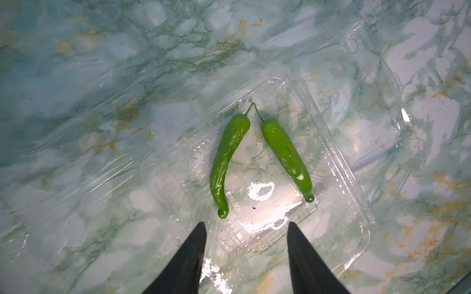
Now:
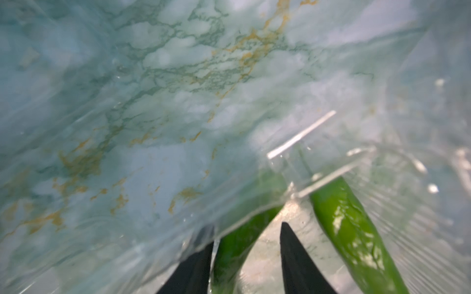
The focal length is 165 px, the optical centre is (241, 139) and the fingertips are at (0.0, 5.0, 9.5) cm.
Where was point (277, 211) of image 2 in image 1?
[243, 134]
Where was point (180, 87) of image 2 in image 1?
[185, 70]
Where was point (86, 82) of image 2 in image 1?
[134, 66]
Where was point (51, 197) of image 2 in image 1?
[110, 131]
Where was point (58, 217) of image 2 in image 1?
[113, 144]
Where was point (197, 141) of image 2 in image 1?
[195, 100]
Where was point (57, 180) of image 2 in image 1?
[113, 121]
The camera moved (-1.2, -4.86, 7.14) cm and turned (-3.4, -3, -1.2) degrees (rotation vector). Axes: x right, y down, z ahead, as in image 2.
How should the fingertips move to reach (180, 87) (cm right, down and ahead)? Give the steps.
In image 1: (185, 70)
Lens distortion: small, but non-square pixels can throw off triangulation
Depth ≈ 9.1 cm
Right of the camera ≈ -3.4 cm
Down from the camera ≈ -2.7 cm
Offset = (right, down, depth) - fingertips = (-3.4, -2.7, 9.1) - (0.0, 5.0, 9.5) = (-3.4, -7.7, -0.4) cm
Between the fingers? no
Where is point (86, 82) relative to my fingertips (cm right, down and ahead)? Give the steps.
In image 1: (134, 66)
Lens distortion: small
With the camera's turn undone = (134, 66) rotated by (3.4, 3, 1.2) degrees = (145, 54)
Parallax in x = 145 - 86 = 59 px
Pixels from centre = 145 - 241 = -96 px
Depth = (focal length · move right - pixels from centre · move ahead) / parallax = (165 · (-1.2) - (-96) · 7.14) / 59 = (-198 - (-685.44)) / 59 = 487.44 / 59 = 8.3 cm
Right of the camera ≈ -7.8 cm
Down from the camera ≈ -2.7 cm
Offset = (right, down, depth) - fingertips = (-7.8, -2.7, 8.3) - (0.0, 5.0, 9.5) = (-7.8, -7.7, -1.2) cm
Between the fingers? no
